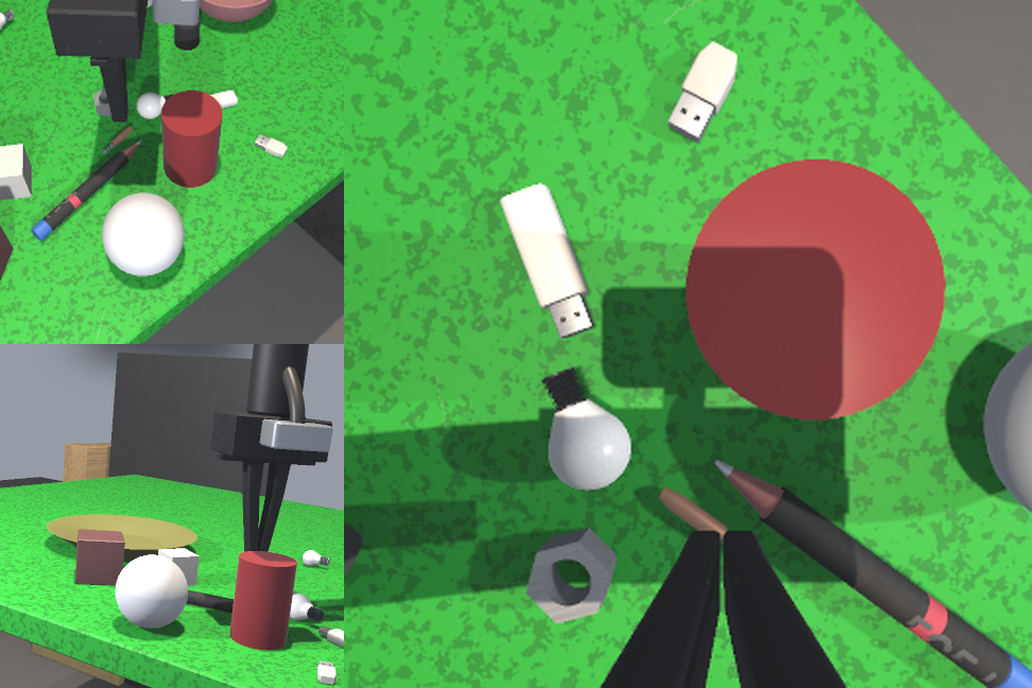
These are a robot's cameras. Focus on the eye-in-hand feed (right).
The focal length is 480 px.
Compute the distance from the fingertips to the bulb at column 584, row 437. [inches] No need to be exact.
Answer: 2 inches
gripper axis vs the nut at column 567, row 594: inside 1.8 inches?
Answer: nope
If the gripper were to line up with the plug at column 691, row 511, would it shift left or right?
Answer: left
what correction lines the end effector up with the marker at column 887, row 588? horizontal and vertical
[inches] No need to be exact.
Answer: right: 2 inches / down: 1 inch
